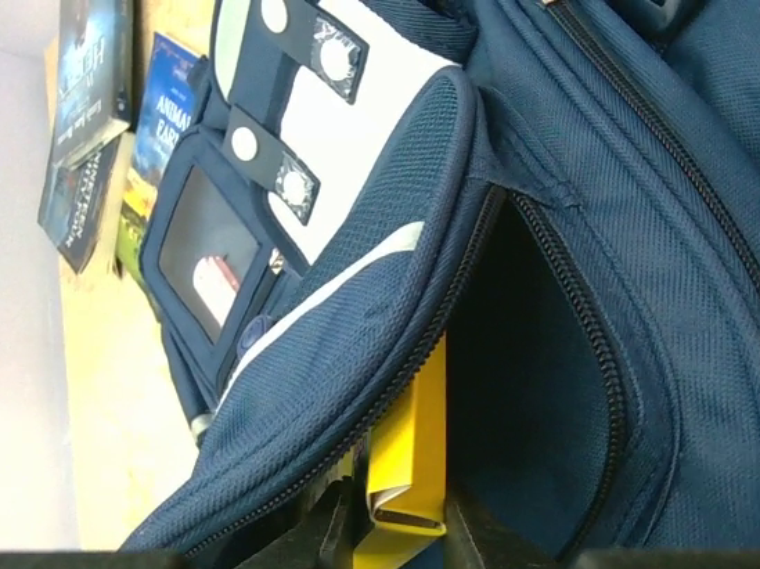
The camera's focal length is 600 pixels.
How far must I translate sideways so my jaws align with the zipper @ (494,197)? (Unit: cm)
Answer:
2 cm to the right
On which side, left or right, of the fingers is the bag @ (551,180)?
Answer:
right
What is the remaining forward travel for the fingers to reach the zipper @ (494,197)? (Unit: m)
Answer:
approximately 0.03 m
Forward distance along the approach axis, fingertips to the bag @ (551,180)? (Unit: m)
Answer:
approximately 0.05 m
